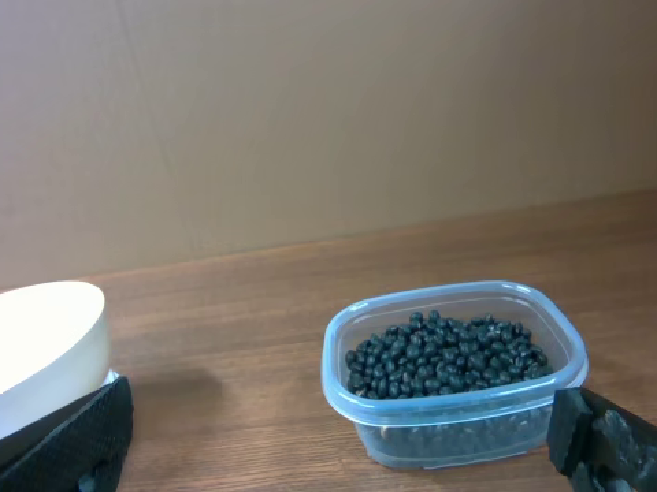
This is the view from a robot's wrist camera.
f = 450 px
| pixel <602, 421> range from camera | 7.8 cm |
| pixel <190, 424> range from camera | 36.1 cm |
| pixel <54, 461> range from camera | 7.2 cm |
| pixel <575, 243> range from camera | 50.6 cm |
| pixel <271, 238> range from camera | 64.5 cm |
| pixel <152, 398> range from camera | 39.7 cm |
